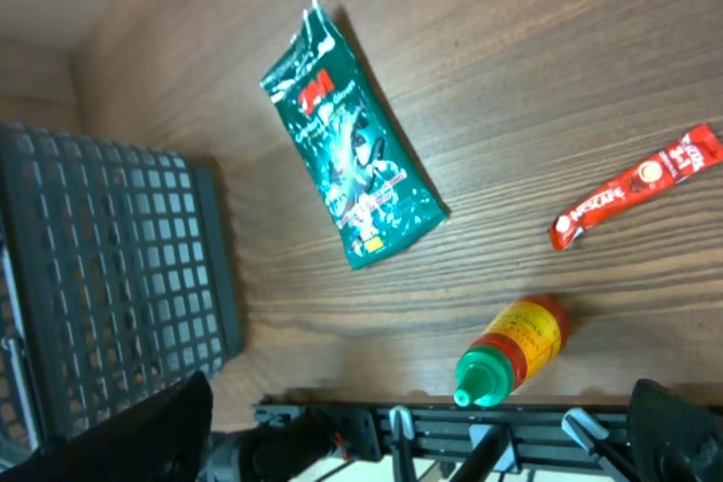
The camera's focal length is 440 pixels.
- how much do we shift the wrist sideways to center the fingers on the teal pack near <379, 200>
I need it in cm. Answer in JSON. Positive means left.
- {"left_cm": 4.7}
- Tell me which way, left or right, the TCP should go for the bottle near <522, 340>. Answer in JSON.
- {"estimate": "right"}
- Fingertips: closer than 80 centimeters to the small red packet near <692, 154>? Answer in JSON.
- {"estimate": true}
- Please tell me the depth of the teal pack near <379, 200> as seen from the camera. I need it in cm. Answer in JSON.
- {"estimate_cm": 48.6}
- Advance the TCP 39 centimeters along its approach direction: would it remain short of the bottle near <522, 340>? Answer in JSON.
- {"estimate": false}
